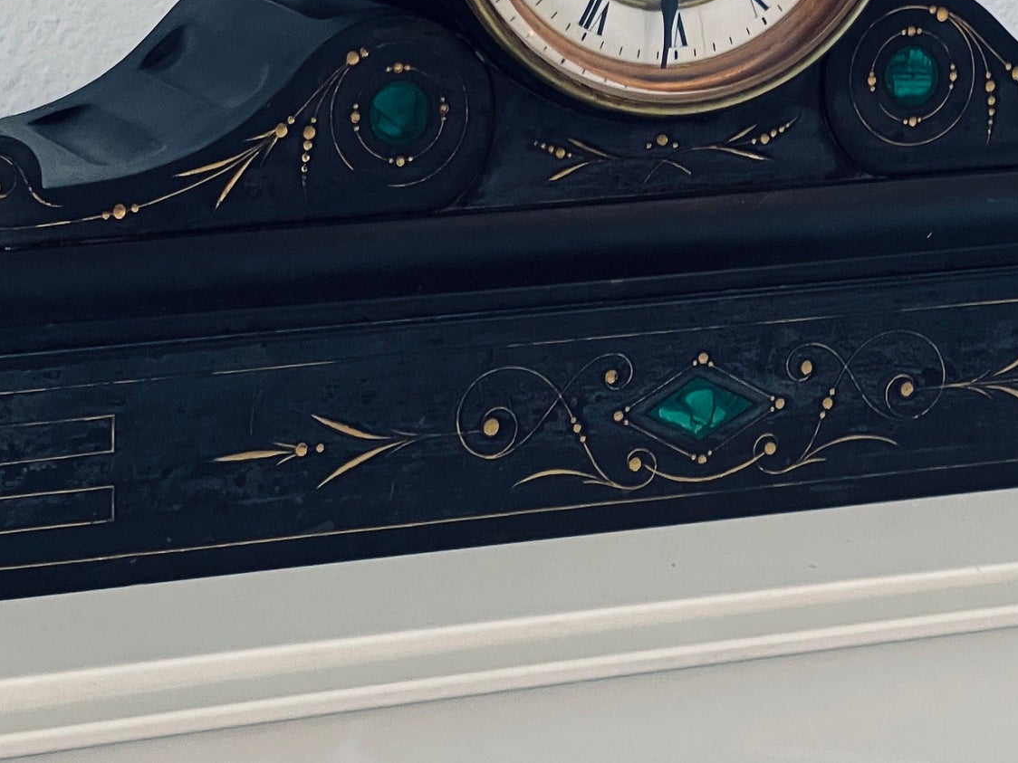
Input: Estimate how far from the lens the green malachite stone located at (x=700, y=407) is. (in millimeters) Tell me briefly.
Output: Estimated at 1132 millimetres.
Input: What's the physical length of the green malachite stone located at (x=700, y=407)? (in millimeters) Tell me briefly.
Output: Probably 29 millimetres.
